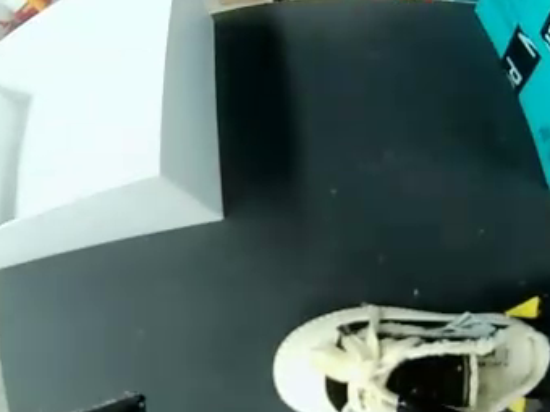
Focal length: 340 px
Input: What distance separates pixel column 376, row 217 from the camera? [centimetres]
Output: Its depth is about 32.8 cm.
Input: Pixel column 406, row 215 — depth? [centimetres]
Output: 32.4 cm.
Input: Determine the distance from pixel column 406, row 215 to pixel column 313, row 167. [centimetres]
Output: My estimate is 10.6 cm.
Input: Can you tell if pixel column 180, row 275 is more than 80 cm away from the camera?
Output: no
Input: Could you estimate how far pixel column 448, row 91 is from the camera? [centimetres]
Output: It's 35.2 cm away.
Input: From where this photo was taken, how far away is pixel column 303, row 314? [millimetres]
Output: About 313 mm.
